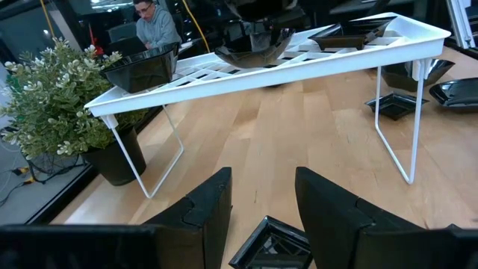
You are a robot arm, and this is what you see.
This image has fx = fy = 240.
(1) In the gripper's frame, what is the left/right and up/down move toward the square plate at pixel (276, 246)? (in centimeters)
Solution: 2.3 centimeters to the right and 12.0 centimeters down
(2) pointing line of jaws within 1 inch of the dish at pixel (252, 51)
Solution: No
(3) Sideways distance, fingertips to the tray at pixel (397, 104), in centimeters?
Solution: 22.7 centimeters to the right
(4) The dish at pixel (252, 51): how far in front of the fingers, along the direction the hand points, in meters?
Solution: 0.149 meters
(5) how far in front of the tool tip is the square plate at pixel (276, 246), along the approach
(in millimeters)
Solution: 82 millimeters
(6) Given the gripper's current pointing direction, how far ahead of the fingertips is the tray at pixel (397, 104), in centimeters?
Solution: 26.3 centimeters
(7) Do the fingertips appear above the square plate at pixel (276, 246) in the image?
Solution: Yes
